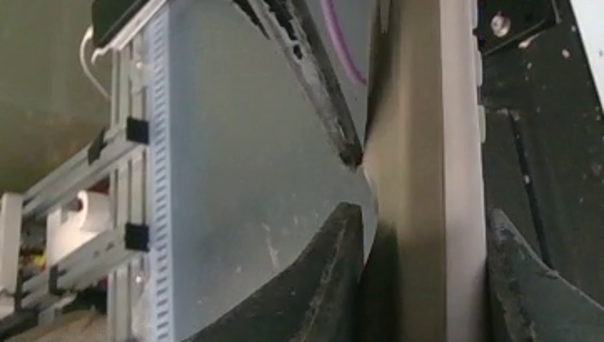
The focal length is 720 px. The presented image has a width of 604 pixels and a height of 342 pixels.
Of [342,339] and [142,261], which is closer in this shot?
[342,339]

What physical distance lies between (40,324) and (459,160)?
35.19 inches

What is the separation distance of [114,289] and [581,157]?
558 mm

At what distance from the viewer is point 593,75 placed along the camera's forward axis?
1.403 ft

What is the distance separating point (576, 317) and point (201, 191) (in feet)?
2.204

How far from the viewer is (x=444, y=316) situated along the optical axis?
10.5 cm

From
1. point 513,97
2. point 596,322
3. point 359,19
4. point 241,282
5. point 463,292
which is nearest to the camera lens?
point 596,322

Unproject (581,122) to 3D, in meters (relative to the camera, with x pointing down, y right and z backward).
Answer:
(-0.030, 0.174, -0.426)

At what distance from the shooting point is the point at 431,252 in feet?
0.363

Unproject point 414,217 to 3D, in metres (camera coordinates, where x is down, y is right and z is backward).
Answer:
(0.007, 0.018, -0.114)

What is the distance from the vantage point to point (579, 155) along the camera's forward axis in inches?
16.64

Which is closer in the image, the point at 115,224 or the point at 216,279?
the point at 216,279

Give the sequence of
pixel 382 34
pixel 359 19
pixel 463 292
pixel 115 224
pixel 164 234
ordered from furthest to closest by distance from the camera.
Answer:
pixel 115 224
pixel 164 234
pixel 359 19
pixel 382 34
pixel 463 292

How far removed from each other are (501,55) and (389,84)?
37.6cm

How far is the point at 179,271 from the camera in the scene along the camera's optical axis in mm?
739

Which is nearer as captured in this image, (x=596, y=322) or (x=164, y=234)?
(x=596, y=322)

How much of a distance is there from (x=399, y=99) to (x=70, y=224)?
2.777ft

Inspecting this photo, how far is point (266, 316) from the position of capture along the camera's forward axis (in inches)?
3.44

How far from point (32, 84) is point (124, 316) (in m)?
1.078

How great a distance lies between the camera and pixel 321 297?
0.302 feet

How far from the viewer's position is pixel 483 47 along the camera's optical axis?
49.0cm

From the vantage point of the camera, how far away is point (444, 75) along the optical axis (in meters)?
0.128

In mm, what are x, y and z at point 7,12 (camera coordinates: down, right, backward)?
(-329, -594, -1576)
